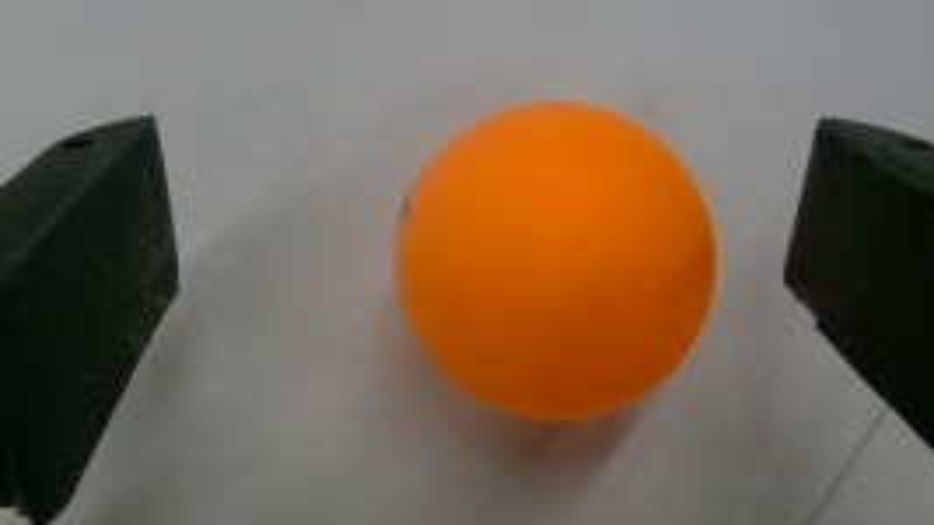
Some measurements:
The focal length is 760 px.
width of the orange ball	1.4 inches
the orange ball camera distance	3.1 inches
